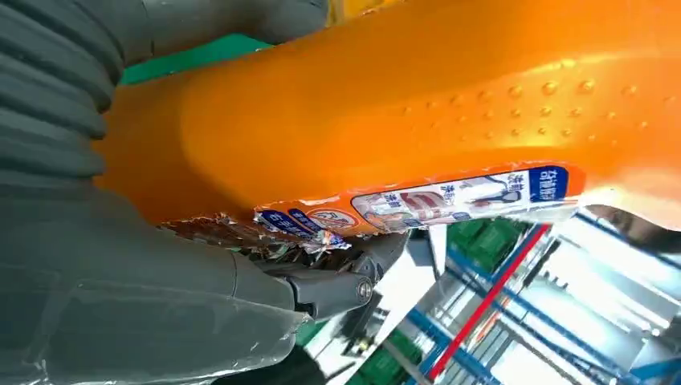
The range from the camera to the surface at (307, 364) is 64.7 centimetres.
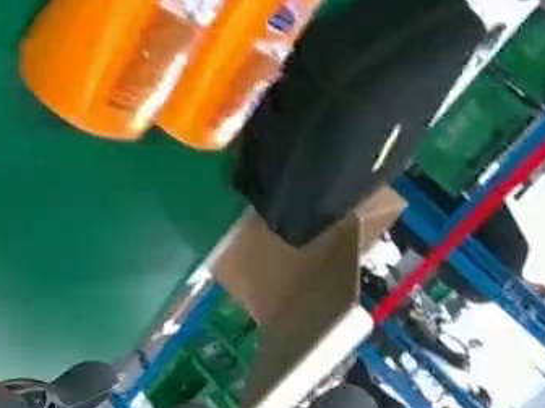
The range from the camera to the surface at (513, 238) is 335.1 centimetres.
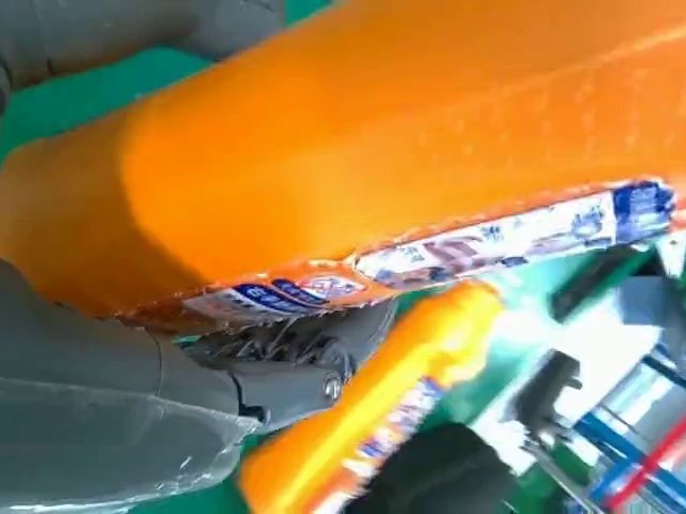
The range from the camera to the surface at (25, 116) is 17.3 centimetres.
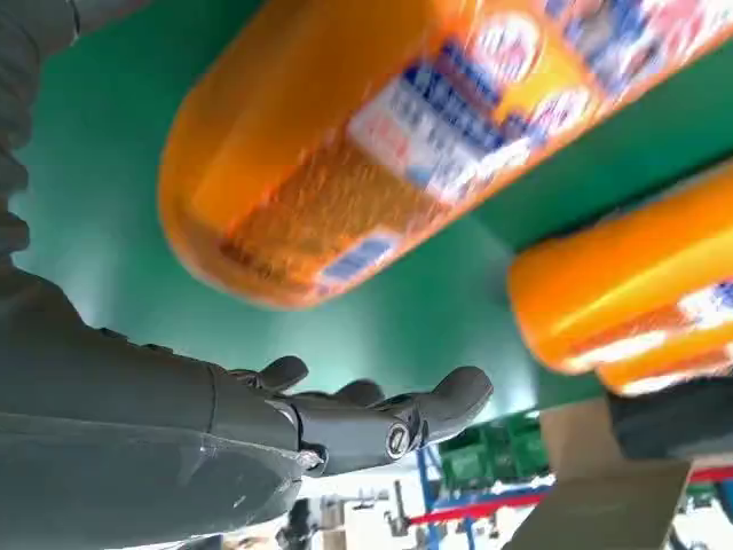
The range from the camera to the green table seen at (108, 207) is 23.1 centimetres.
